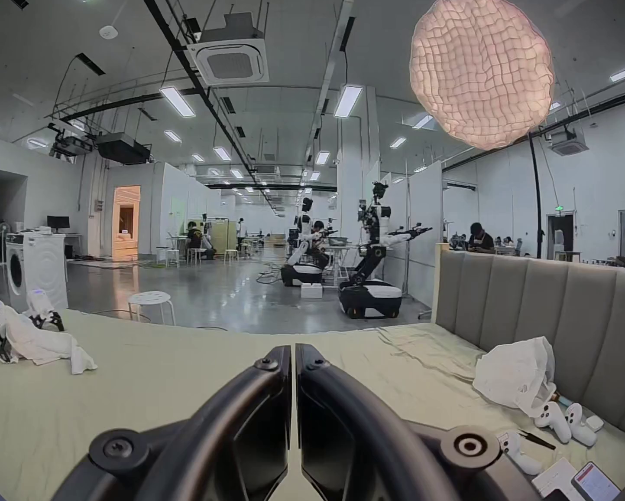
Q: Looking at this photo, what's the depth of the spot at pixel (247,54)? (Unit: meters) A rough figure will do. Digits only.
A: 2.4
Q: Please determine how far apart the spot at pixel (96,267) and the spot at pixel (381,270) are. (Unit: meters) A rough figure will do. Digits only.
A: 6.4
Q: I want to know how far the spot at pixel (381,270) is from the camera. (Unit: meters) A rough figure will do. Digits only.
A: 4.4
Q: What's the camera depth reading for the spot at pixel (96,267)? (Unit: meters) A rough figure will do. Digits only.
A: 4.4
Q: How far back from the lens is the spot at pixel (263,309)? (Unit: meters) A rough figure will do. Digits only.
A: 2.9
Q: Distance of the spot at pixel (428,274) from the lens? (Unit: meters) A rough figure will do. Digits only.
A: 2.8
